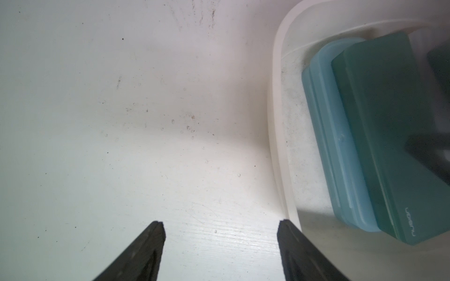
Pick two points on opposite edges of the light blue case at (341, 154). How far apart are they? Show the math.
True size ≈ 21.3 cm
Endpoints: (332, 41), (347, 224)
Apparent size = √((347 − 332)² + (224 − 41)²) = 184 px
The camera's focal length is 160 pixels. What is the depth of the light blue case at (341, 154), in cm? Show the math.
Distance = focal length × true size ÷ apparent size = 160 × 21.3 ÷ 184 = 18.5 cm
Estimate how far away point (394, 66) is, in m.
0.16
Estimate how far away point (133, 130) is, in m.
0.21
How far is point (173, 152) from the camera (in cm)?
21.2
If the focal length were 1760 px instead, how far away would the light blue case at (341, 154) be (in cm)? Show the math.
Distance = focal length × true size ÷ apparent size = 1760 × 21.3 ÷ 184 = 203.7 cm
